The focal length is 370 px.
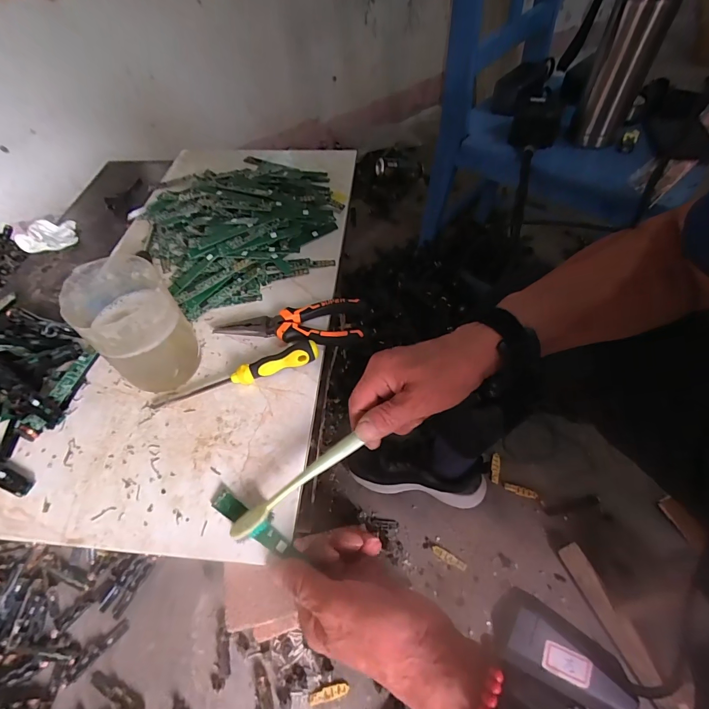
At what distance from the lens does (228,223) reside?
45.5 centimetres

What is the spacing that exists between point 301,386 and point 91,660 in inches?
23.98

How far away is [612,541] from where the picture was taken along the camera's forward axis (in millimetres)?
626

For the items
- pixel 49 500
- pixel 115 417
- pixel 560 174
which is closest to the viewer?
pixel 49 500

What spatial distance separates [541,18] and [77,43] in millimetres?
945

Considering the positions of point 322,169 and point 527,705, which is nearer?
point 527,705

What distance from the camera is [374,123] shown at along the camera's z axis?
1.11 m

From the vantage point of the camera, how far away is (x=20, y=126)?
0.89 metres

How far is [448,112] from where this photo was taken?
63.0 cm

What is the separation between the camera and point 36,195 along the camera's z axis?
99.9 cm

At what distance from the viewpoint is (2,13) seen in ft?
2.50

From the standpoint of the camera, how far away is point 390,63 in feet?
2.92

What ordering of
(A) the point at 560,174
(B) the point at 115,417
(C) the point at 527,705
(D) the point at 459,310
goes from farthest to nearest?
(D) the point at 459,310, (A) the point at 560,174, (B) the point at 115,417, (C) the point at 527,705

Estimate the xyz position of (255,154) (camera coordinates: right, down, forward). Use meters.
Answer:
(-0.152, -0.309, 0.580)

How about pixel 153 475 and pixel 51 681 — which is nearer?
pixel 153 475

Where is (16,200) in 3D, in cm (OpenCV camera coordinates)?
(-88.9, -40.4, 98.5)

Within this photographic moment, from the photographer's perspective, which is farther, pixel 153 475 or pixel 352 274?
pixel 352 274

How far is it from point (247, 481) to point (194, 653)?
0.49 m

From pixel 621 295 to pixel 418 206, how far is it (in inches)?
33.98

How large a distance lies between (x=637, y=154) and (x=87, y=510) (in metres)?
0.79

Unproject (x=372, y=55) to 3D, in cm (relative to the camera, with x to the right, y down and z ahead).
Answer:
(4.0, -69.1, 87.1)

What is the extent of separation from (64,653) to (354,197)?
3.729 feet

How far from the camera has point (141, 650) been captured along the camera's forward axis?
587 mm
